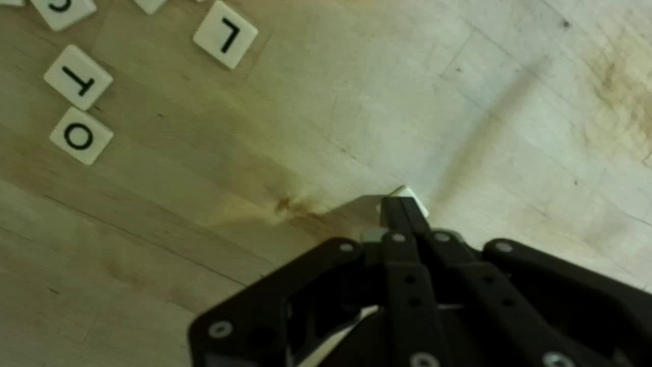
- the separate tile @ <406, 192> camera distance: 17.9 centimetres
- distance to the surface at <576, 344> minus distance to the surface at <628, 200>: -11.4 centimetres
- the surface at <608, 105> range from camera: 17.1 centimetres
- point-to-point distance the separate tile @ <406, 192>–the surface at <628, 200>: 11.4 centimetres
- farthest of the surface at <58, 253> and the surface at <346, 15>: The surface at <58, 253>
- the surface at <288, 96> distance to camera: 16.0 centimetres
